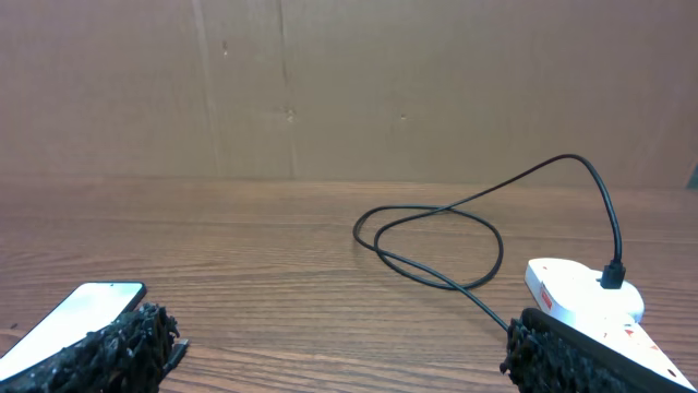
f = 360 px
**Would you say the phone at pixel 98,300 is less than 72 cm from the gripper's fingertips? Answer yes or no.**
yes

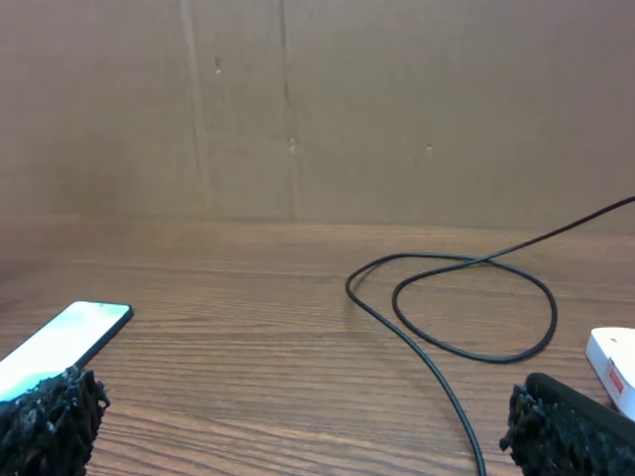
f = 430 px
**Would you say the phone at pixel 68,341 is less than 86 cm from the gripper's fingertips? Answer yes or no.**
yes

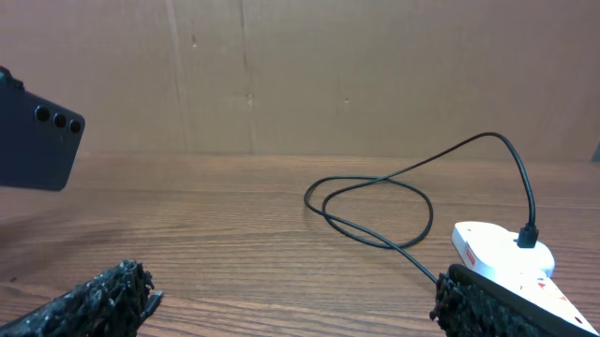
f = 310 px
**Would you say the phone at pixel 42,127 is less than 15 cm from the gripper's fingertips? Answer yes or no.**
no

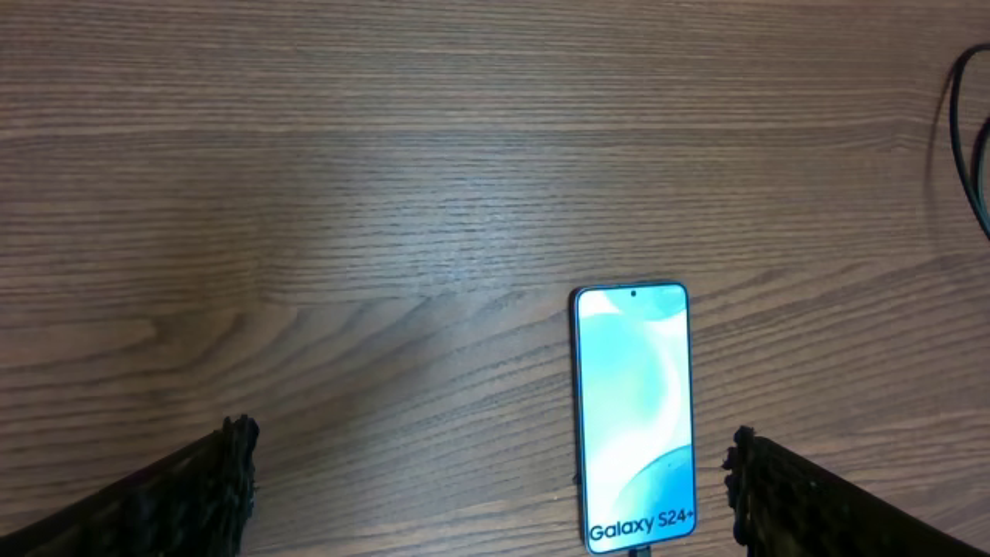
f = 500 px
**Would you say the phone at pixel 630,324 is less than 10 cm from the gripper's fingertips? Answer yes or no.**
no

